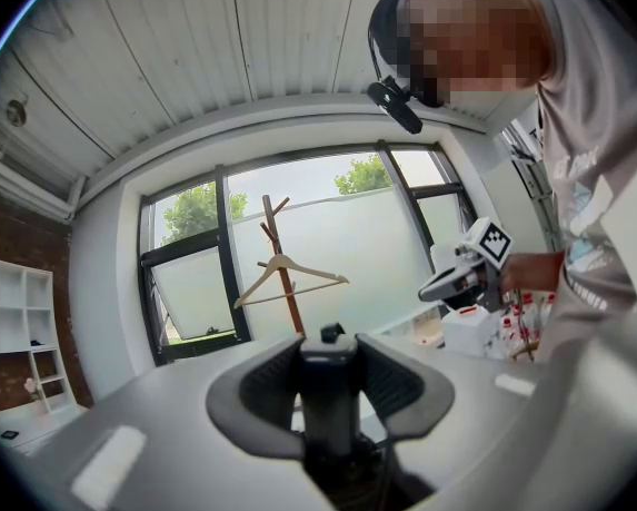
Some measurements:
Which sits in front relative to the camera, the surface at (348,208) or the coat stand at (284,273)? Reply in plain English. Of the surface at (348,208) and the coat stand at (284,273), the one in front from the camera's view is the coat stand at (284,273).
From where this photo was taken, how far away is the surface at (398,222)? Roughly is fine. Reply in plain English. The estimated depth of the surface at (398,222) from the camera is 150 cm.
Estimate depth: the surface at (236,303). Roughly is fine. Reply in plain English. The distance between the camera and the surface at (236,303) comes out to 61 cm.
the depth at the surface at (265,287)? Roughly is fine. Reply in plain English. Along the camera's viewing axis, the surface at (265,287) is 130 cm out.
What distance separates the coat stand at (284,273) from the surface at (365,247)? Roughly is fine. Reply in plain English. distance from the coat stand at (284,273) to the surface at (365,247) is roughly 99 cm
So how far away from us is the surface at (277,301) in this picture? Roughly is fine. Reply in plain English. The surface at (277,301) is at a depth of 129 cm.
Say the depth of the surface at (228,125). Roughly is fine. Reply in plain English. Looking through the camera, the surface at (228,125) is about 108 cm away.
